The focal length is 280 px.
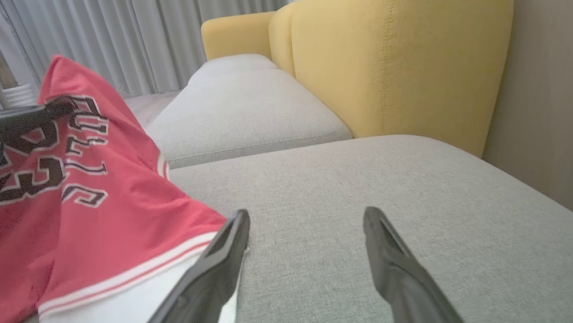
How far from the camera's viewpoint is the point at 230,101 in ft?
2.90

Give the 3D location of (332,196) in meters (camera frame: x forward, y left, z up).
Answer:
(0.324, -0.054, -0.041)

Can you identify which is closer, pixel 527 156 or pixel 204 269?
pixel 204 269

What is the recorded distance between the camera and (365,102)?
658 millimetres

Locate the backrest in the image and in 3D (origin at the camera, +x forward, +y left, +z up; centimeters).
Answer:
[394, 52], at (57.1, -21.4, 21.4)

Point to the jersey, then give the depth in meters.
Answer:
(108, 206), 0.274 meters

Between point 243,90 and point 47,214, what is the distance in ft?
2.72

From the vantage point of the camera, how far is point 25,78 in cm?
315.2

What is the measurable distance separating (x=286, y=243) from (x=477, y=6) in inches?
23.37

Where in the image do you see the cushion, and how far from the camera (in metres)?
(364, 183), 0.345 metres

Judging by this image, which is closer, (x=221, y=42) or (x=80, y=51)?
(x=221, y=42)

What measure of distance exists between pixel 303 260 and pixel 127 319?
14.3 centimetres

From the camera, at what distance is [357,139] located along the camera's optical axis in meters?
0.52

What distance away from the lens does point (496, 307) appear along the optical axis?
0.18m

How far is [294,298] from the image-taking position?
207 mm

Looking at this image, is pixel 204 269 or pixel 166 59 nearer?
pixel 204 269

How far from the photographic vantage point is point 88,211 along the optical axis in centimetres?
26.8

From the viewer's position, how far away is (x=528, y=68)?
557 millimetres

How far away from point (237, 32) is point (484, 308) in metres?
2.86

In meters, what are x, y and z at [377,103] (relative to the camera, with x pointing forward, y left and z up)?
(0.627, -0.201, 0.127)
